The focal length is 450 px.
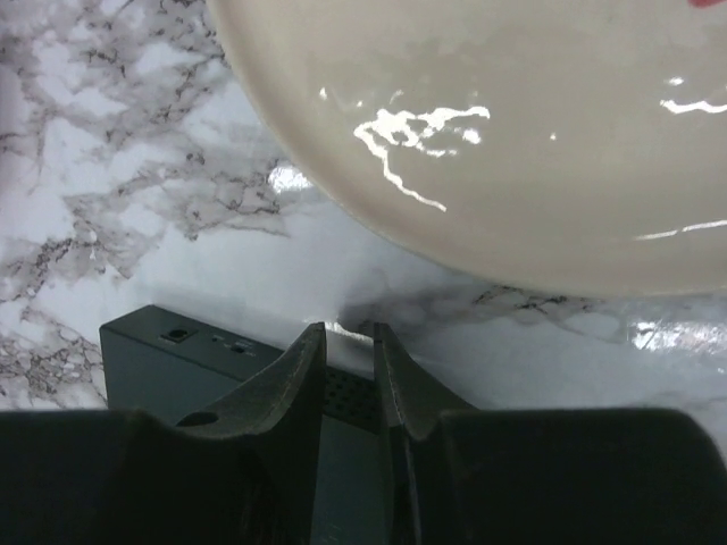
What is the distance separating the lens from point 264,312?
0.17 meters

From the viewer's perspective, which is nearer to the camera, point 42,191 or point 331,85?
point 331,85

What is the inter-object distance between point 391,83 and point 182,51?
0.263ft

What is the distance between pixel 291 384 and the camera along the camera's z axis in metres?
0.10

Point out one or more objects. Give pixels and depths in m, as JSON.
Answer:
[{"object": "glossy cream round plate", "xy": [511, 136], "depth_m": 0.111}]

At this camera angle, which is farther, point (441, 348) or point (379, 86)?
point (441, 348)

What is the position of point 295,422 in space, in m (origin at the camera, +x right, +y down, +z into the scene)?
(-0.015, 0.031, 0.092)

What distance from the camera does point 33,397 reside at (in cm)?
25.9

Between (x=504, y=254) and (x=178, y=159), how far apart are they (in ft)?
0.40

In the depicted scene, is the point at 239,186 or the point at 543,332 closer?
the point at 543,332

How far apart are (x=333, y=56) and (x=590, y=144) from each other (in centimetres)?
7.1

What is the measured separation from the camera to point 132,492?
38mm

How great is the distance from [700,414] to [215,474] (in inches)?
5.14

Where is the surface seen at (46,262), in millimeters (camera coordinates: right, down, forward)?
(-156, -6, 215)

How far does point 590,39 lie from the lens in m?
0.10

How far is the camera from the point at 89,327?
0.22 meters

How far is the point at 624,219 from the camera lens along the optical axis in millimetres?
104

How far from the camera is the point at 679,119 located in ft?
0.32
